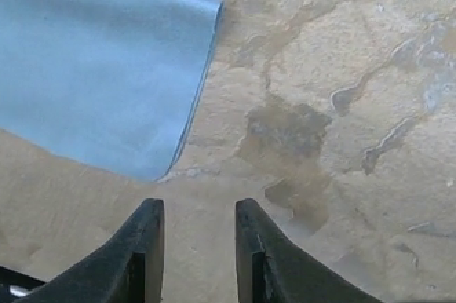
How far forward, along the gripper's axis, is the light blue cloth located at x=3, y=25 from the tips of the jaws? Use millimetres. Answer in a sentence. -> The along-axis distance from the fingertips to the light blue cloth located at x=3, y=25 works out to 60 millimetres.
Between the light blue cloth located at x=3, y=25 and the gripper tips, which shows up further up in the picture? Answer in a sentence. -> The light blue cloth located at x=3, y=25 is further up in the picture.
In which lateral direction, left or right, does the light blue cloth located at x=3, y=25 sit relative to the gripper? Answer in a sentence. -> To reach the light blue cloth located at x=3, y=25, the hand has to go left.
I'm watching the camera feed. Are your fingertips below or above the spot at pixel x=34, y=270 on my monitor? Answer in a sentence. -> The fingertips appear above the spot at pixel x=34, y=270 in the photo.
